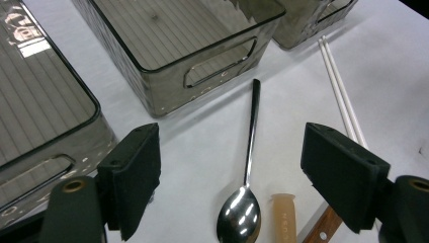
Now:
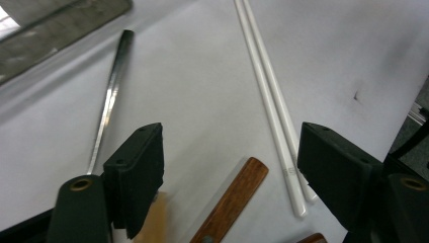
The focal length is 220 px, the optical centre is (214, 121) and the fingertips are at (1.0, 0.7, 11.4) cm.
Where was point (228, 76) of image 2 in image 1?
[325, 121]
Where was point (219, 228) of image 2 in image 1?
[330, 229]
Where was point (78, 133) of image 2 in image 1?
[229, 146]
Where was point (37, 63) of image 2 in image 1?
[201, 95]
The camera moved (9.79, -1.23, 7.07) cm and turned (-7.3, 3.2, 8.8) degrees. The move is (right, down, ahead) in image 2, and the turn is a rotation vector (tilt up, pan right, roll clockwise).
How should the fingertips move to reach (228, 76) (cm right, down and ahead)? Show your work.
In image 1: (325, 121)
Lens distortion: small
Corrected for the turn = (325, 121) rotated by (7.3, -3.2, -8.8) degrees = (308, 77)
Disparity in x = 308 − 228 = 80 px
Pixels from centre = 308 − 214 = 94 px
Depth = (focal length × move right − pixels from centre × move ahead) ÷ disparity = (220 × 9.79 − 94 × 7.07) ÷ 80 = (2153.8 − 664.58) ÷ 80 = 1489.22 ÷ 80 = 18.6 cm
Right of the camera = (x − centre x) × depth ÷ focal length = (228 − 214) × 18.6 ÷ 220 = 1.2 cm
Down from the camera = (y − centre y) × depth ÷ focal length = (76 − 121) × 18.6 ÷ 220 = -3.8 cm
Offset = (right, down, depth) − fingertips = (1.2, -3.8, 18.6) − (1.0, 0.7, 11.4) = (0.2, -4.5, 7.2) cm
Would closing now pinch that exact spot? no
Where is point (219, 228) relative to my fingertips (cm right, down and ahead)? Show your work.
In image 1: (330, 229)
Lens distortion: small
Corrected for the turn = (330, 229) rotated by (7.3, -3.2, -8.8) degrees = (322, 177)
Disparity in x = 322 − 219 = 103 px
Pixels from centre = 322 − 214 = 108 px
Depth = (focal length × move right − pixels from centre × move ahead) ÷ disparity = (220 × 9.79 − 108 × 7.07) ÷ 103 = (2153.8 − 763.56) ÷ 103 = 1390.24 ÷ 103 = 13.5 cm
Right of the camera = (x − centre x) × depth ÷ focal length = (219 − 214) × 13.5 ÷ 220 = 0.3 cm
Down from the camera = (y − centre y) × depth ÷ focal length = (228 − 121) × 13.5 ÷ 220 = 6.6 cm
Offset = (right, down, depth) − fingertips = (0.3, 6.6, 13.5) − (1.0, 0.7, 11.4) = (-0.7, 5.9, 2.1) cm
Would closing now pinch that exact spot? no
